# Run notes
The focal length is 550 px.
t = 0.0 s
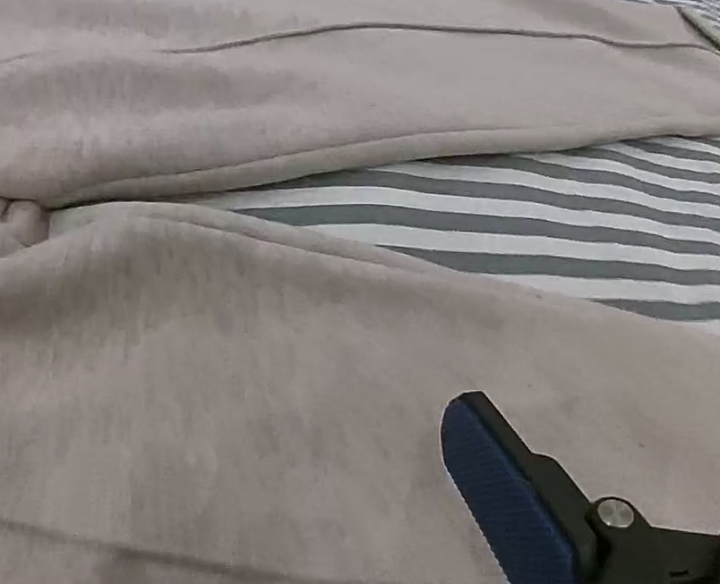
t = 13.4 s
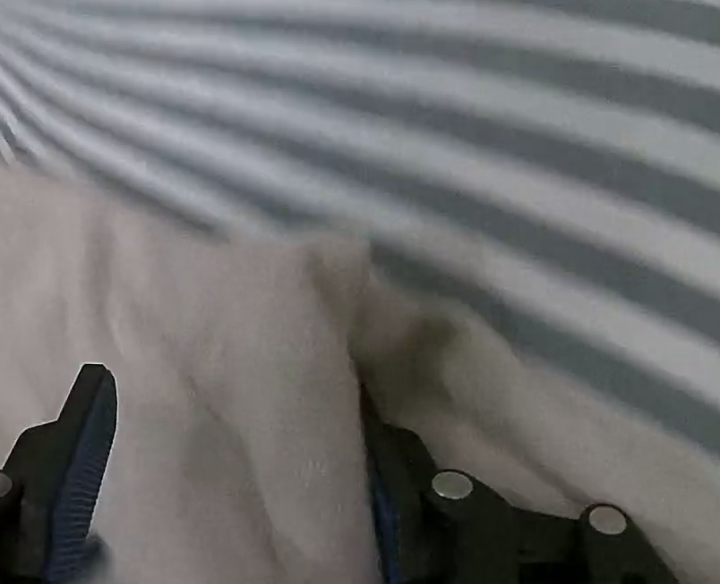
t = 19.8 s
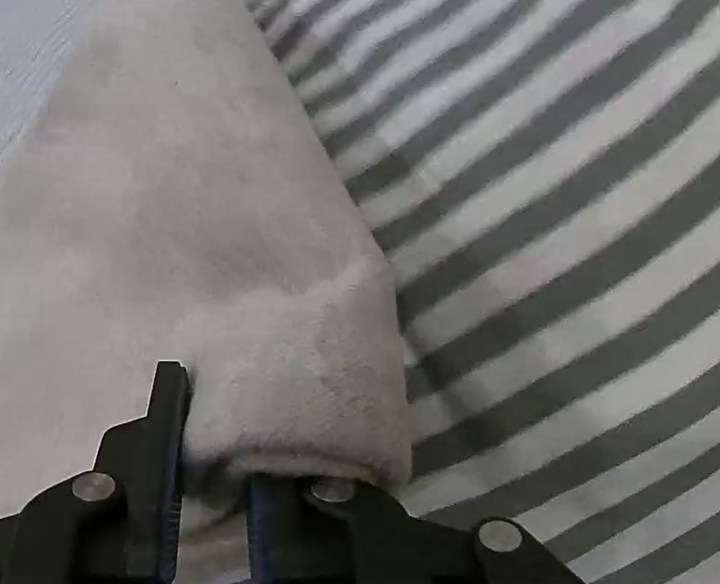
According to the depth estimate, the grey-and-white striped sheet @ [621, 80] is 11.2 cm from the camera.
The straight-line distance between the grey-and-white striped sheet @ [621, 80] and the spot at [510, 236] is 4.6 cm.
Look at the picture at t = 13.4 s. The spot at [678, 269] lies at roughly 6.9 cm from the camera.
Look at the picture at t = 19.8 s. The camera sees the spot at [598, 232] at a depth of 10.9 cm.
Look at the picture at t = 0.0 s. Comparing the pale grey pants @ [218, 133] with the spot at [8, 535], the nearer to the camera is the spot at [8, 535].
